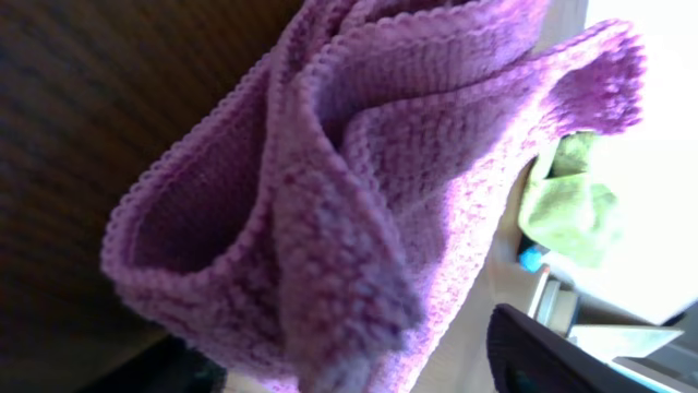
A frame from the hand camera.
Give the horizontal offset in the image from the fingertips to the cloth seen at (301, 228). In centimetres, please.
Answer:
Left by 0.7 centimetres
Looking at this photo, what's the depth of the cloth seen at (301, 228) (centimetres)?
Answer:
Around 5.5 centimetres
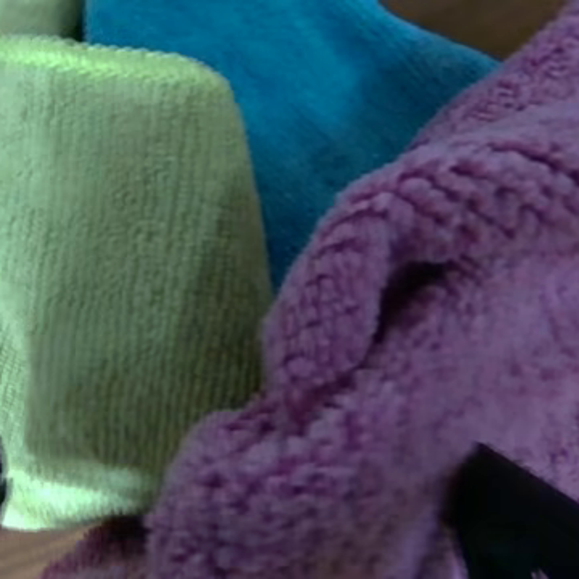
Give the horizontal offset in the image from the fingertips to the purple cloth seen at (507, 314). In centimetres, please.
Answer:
Right by 4.4 centimetres
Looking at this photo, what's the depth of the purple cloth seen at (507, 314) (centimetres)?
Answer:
Around 8.1 centimetres
